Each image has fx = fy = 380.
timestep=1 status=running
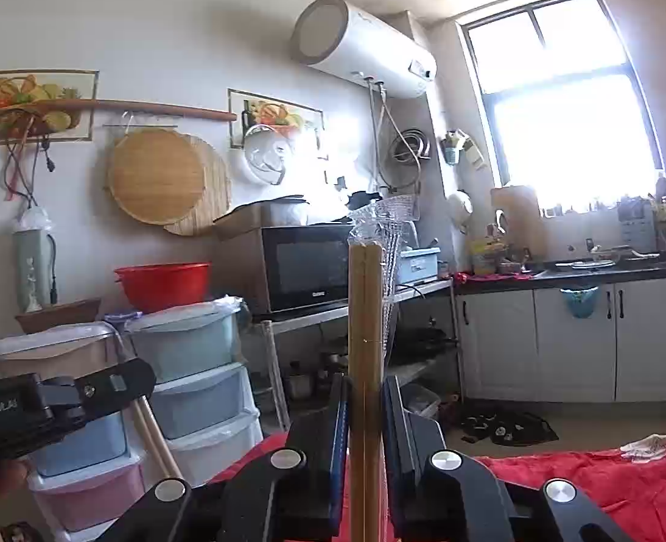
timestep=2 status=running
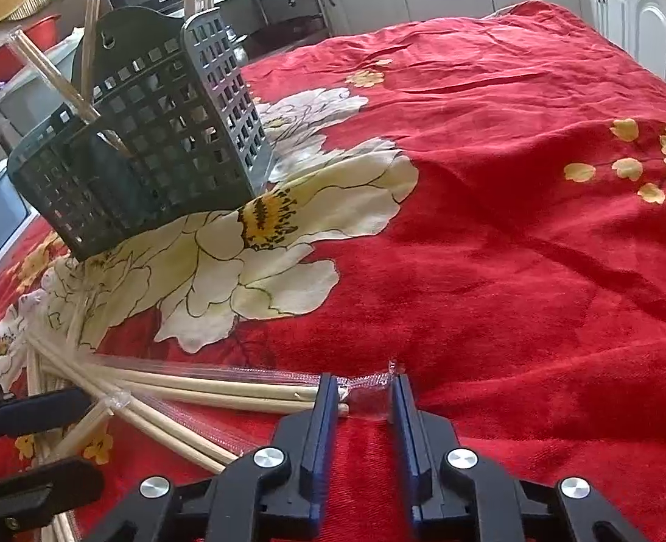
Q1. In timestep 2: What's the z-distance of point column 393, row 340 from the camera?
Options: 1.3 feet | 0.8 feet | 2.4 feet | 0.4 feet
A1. 0.4 feet

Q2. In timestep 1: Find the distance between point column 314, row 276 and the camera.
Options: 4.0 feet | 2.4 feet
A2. 4.0 feet

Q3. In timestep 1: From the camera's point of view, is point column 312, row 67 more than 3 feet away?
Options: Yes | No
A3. Yes

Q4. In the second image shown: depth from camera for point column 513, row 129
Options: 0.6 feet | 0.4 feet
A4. 0.6 feet

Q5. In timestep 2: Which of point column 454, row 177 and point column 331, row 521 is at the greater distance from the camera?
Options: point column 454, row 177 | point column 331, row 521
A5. point column 454, row 177

